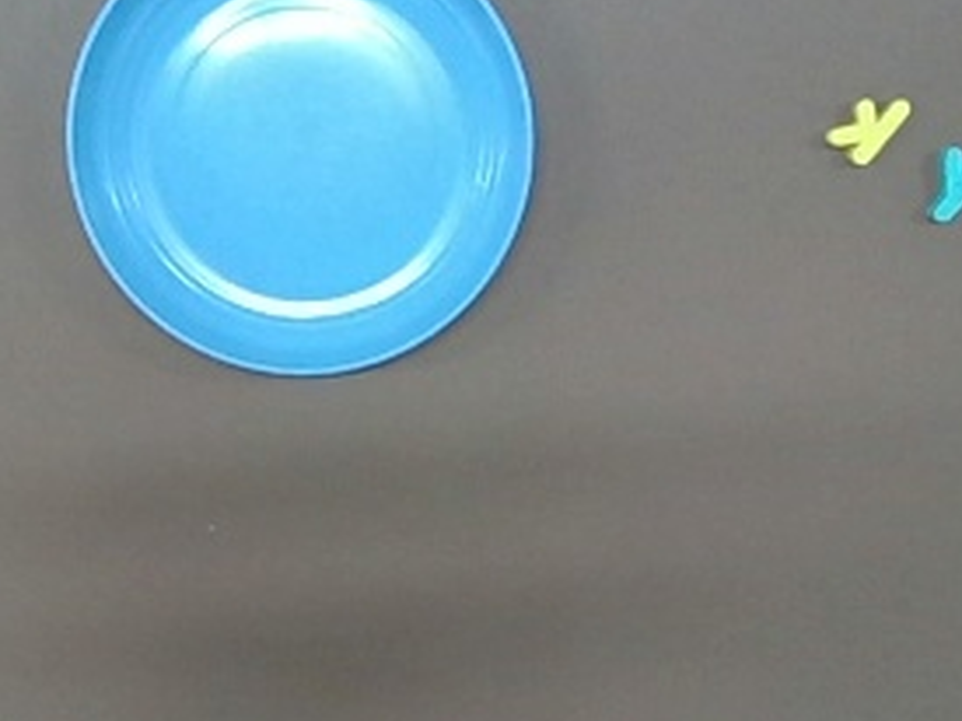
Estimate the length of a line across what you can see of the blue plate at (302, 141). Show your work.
Real size ≈ 20.0 cm
Opposite edges: (64, 140), (536, 140)
Size in pixels = 536 - 64 = 472 px
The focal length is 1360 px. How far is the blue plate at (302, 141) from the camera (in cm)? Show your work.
Distance from the camera = focal length * real size / size in pixels = 1360 * 20.0 / 472 = 57.6 cm
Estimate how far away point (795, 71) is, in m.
0.592
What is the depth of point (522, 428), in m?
0.625
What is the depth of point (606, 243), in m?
0.607
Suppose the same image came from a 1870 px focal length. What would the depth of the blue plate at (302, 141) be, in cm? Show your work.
Distance from the camera = focal length * real size / size in pixels = 1870 * 20.0 / 472 = 79.2 cm
